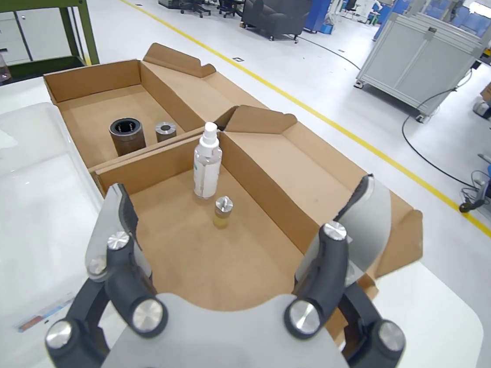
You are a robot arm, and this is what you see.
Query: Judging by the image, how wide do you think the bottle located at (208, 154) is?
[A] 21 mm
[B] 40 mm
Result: B
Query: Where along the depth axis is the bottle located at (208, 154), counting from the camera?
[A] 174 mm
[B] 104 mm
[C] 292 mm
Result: C
